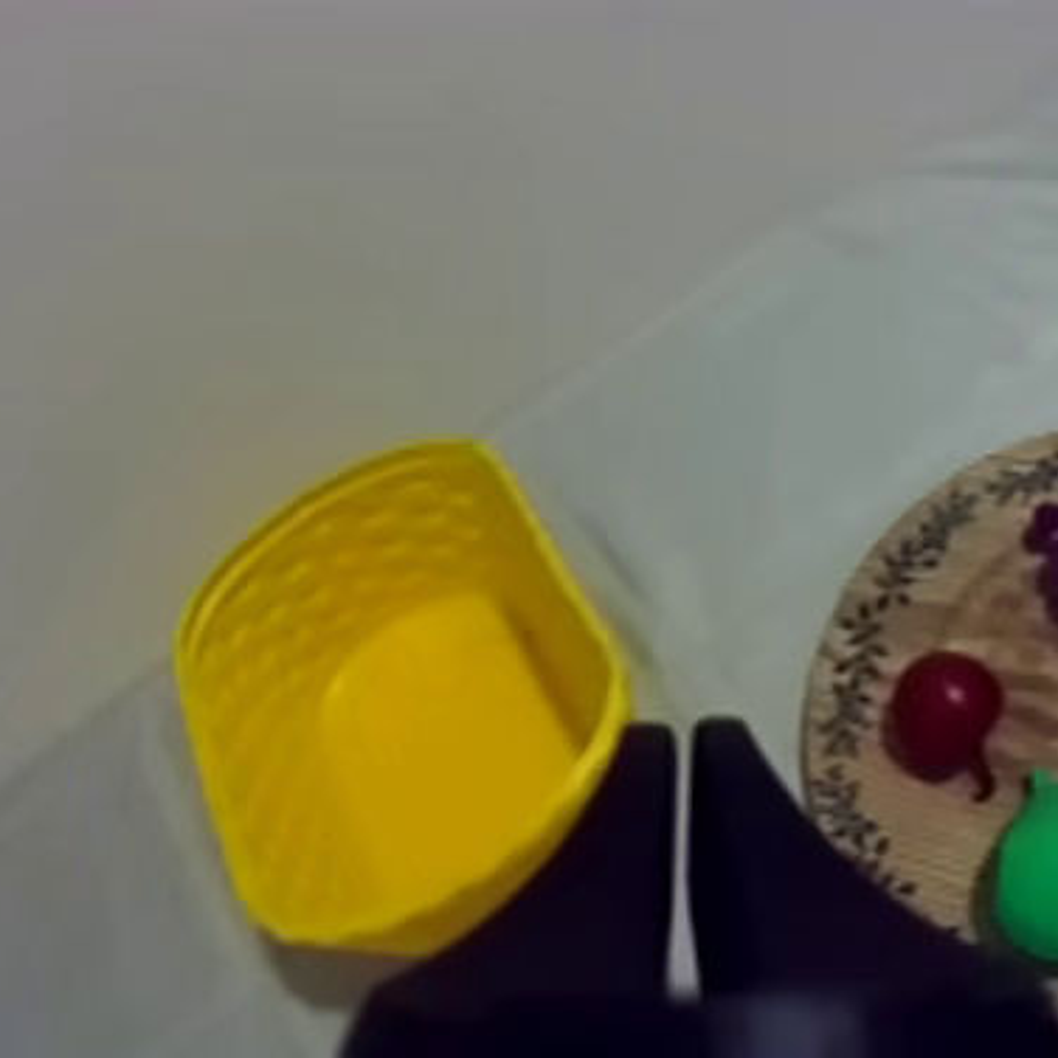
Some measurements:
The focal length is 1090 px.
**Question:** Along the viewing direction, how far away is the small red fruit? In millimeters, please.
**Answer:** approximately 456 mm

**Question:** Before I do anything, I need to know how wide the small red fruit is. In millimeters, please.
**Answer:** approximately 49 mm

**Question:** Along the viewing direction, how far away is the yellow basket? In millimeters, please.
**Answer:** approximately 526 mm

